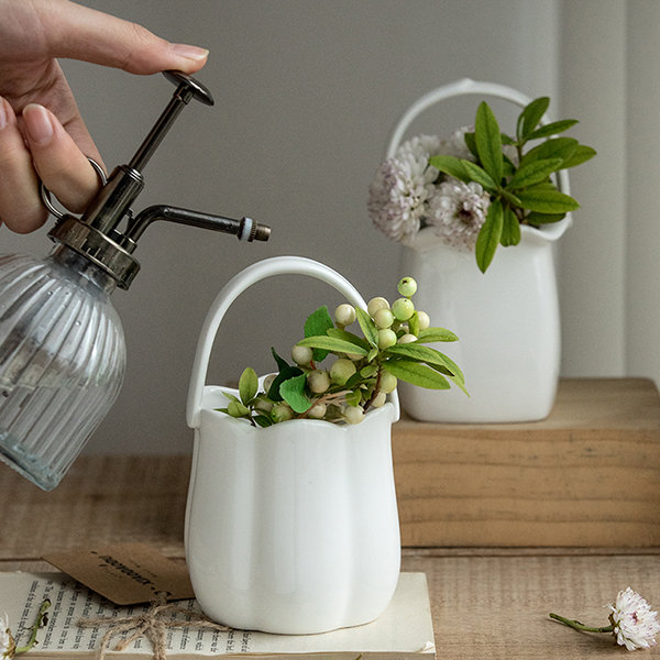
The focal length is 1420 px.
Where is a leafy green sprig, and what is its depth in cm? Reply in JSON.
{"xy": [350, 365], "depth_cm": 54.1}
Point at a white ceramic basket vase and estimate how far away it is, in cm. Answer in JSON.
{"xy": [287, 501], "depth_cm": 54.4}
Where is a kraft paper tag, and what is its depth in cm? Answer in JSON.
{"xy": [125, 573], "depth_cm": 60.9}
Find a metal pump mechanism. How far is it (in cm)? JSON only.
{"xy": [125, 190], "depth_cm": 49.6}
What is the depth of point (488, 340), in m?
0.700
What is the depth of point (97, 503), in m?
0.762
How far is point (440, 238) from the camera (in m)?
0.681
